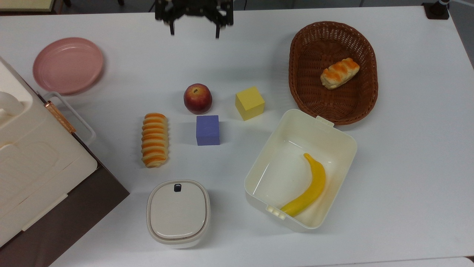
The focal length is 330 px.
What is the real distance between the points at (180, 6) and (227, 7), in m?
0.086
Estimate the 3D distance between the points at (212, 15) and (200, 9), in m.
0.031
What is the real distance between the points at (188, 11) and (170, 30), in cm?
7.6
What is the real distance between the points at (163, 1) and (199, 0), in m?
0.085
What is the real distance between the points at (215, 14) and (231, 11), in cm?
3.6
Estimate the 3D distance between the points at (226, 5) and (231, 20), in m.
0.042
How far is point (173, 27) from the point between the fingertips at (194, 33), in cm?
4.7
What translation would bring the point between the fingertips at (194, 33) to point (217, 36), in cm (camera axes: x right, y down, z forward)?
4.7, 0.8, -0.7
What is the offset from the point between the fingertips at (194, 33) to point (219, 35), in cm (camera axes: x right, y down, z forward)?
5.1, 0.5, -0.4
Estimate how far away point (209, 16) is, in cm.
62.2
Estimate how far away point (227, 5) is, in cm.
60.1
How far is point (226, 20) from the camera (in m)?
0.639
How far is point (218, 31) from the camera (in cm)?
66.9
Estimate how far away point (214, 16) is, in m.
0.628
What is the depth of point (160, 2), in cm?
59.2
